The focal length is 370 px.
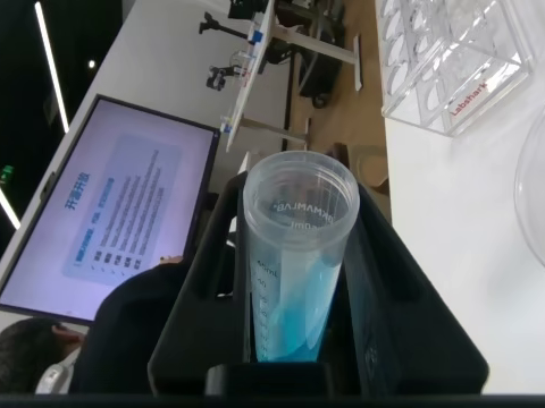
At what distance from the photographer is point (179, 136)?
129.58 inches

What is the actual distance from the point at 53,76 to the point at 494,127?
5.292 m

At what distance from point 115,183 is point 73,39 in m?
2.788

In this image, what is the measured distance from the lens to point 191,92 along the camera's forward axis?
12.115 feet

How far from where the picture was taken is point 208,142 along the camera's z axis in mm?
3384

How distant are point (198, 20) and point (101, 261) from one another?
115.69 inches

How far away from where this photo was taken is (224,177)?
3.579 m

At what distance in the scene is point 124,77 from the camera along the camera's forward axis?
3.487 metres

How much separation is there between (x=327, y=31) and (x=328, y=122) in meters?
0.743

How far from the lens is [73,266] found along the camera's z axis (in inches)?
99.87

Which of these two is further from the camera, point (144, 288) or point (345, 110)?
point (345, 110)

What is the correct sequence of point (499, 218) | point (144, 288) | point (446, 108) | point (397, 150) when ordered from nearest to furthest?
point (499, 218) → point (446, 108) → point (397, 150) → point (144, 288)

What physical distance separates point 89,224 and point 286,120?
8.211ft

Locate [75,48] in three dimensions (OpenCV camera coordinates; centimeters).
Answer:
(-252.9, -200.3, 459.6)

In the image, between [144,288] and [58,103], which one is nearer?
[144,288]

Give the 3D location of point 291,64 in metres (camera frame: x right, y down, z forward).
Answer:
(0.237, -1.789, 4.677)

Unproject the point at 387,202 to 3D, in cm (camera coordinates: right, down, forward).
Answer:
(37.2, -0.5, 119.6)

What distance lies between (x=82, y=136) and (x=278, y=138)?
1959 millimetres

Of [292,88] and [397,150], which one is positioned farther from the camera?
[292,88]

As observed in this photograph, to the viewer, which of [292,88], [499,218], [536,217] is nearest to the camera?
[536,217]

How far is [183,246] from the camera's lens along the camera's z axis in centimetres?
289.5

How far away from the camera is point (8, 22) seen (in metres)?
3.637

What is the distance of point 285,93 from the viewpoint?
453.7 cm
